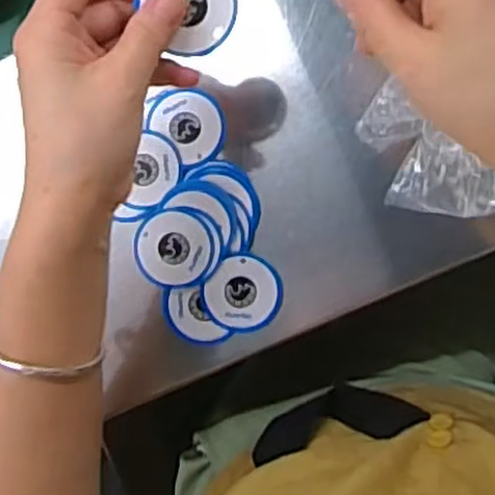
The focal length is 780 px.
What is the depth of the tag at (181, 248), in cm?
47.4
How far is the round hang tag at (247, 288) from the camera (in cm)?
47.8
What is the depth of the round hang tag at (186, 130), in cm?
48.0
